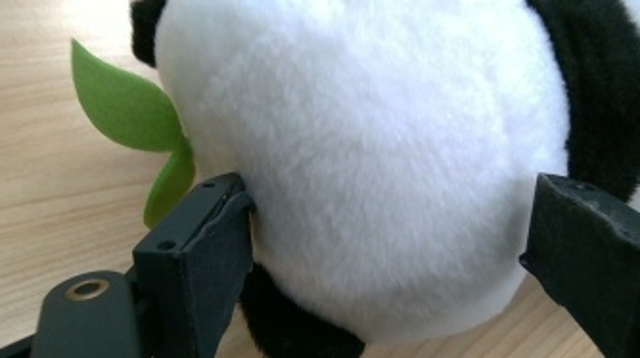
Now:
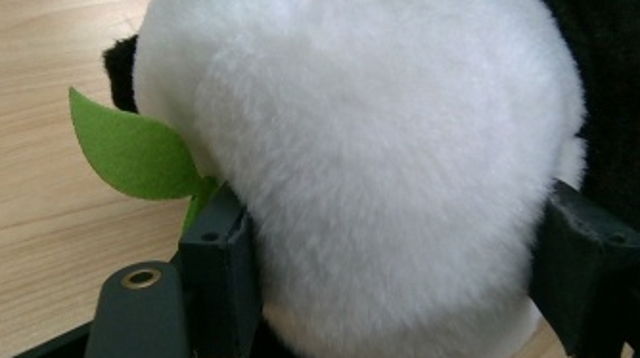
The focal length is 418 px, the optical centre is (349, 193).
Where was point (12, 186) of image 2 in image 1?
[24, 162]
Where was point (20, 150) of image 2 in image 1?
[30, 125]
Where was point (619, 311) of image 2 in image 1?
on the gripper
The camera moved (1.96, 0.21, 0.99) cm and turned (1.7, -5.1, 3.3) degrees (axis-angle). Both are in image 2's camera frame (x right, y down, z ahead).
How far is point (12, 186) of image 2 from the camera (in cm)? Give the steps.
Match in image 1: (24, 162)
Lens distortion: small
Corrected for the turn = (24, 162) rotated by (-1.7, 5.1, -3.3) degrees = (79, 193)
Disparity in x = 79 - 12 = 67 px
Pixels from centre = 79 - 349 = -270 px
Depth = (focal length * move right - pixels from centre * move ahead) / disparity = (418 * 1.96 - (-270) * 0.99) / 67 = (819.28 - (-267.3)) / 67 = 1086.58 / 67 = 16.2 cm
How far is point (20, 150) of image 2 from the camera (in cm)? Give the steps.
Match in image 1: (30, 125)
Lens distortion: small
Corrected for the turn = (30, 125) rotated by (-1.7, 5.1, -3.3) degrees = (84, 158)
Disparity in x = 84 - 20 = 64 px
Pixels from centre = 84 - 349 = -265 px
Depth = (focal length * move right - pixels from centre * move ahead) / disparity = (418 * 1.96 - (-265) * 0.99) / 64 = (819.28 - (-262.35)) / 64 = 1081.63 / 64 = 16.9 cm
